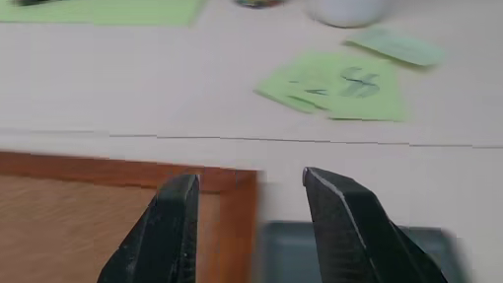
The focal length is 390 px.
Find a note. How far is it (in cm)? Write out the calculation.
Position in the image: (390, 43)
Edge pixels: (357, 33), (442, 60)
Span in the image = √((442 − 357)² + (60 − 33)²) = 89 px
True span ≈ 7.6 cm
Distance from the camera = focal length × true span / span in the image = 390 × 7.6 / 89 = 33.3 cm
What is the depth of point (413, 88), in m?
0.29
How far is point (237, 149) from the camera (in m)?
0.25
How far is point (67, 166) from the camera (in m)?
0.23
